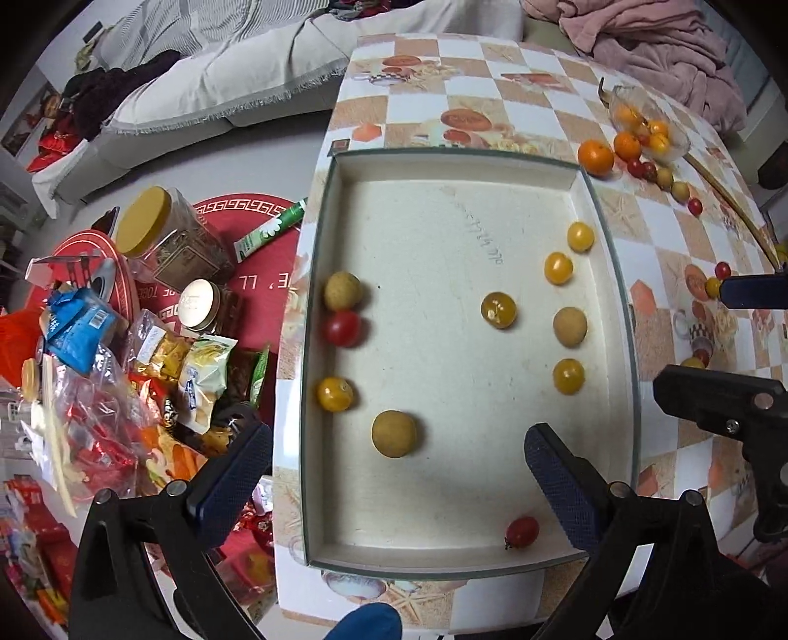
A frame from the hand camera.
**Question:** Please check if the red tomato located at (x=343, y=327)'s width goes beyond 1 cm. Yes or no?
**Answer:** Yes

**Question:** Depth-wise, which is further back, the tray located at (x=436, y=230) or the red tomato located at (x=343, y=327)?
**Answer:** When the tray located at (x=436, y=230) and the red tomato located at (x=343, y=327) are compared by camera distance, the farther is the tray.

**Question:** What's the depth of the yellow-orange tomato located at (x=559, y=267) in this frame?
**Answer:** The camera's distance to the yellow-orange tomato located at (x=559, y=267) comes out to 18.8 cm.

